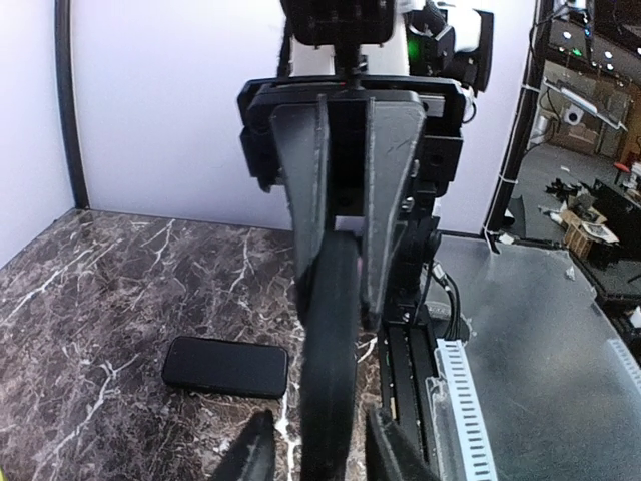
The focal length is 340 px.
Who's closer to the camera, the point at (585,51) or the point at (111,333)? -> The point at (111,333), I think.
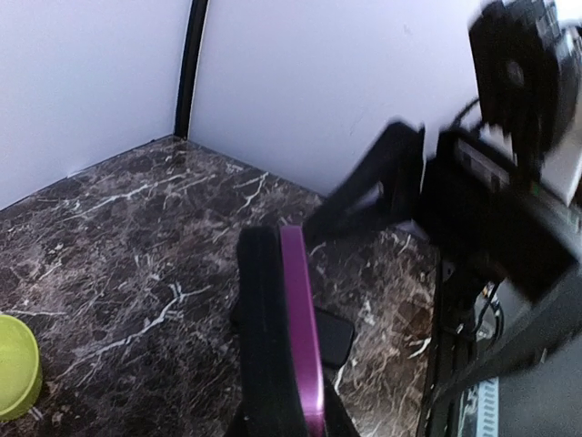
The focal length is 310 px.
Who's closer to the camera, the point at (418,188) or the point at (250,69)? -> The point at (418,188), I think.
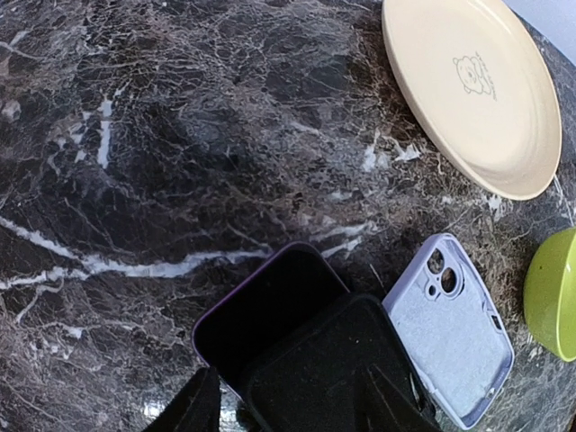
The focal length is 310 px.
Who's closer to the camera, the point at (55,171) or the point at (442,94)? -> The point at (55,171), I think.
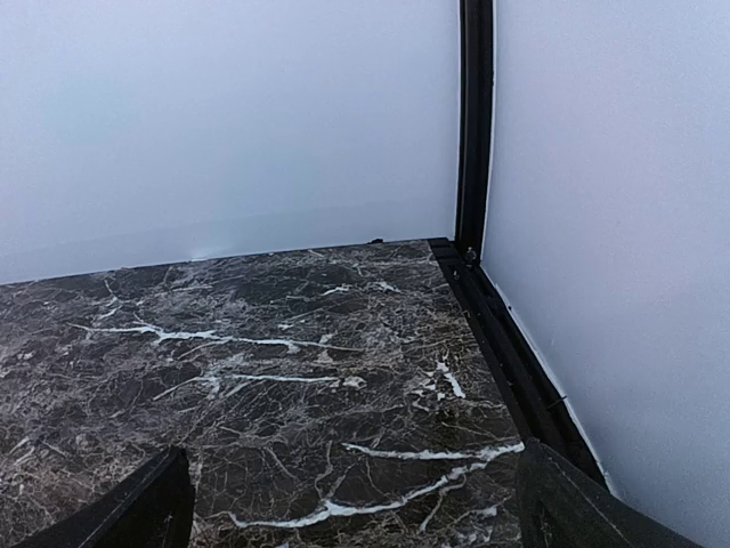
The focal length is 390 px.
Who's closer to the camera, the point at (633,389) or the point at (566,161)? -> The point at (633,389), I think.
